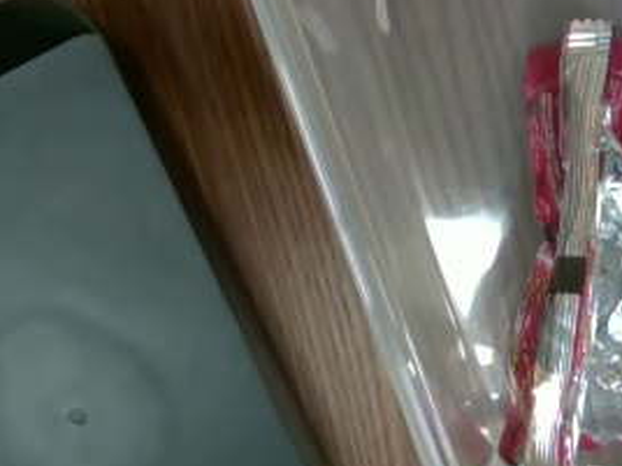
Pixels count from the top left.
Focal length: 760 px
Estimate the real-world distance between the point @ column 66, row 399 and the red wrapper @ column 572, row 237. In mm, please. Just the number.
200
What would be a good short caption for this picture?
Crumpled wrapper in a clear container
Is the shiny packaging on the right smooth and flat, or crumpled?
It is crumpled and creased.
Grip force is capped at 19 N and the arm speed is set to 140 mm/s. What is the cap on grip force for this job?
19 N
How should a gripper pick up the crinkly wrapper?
Pinch it gently and lift slowly, since it is thin and flexible.
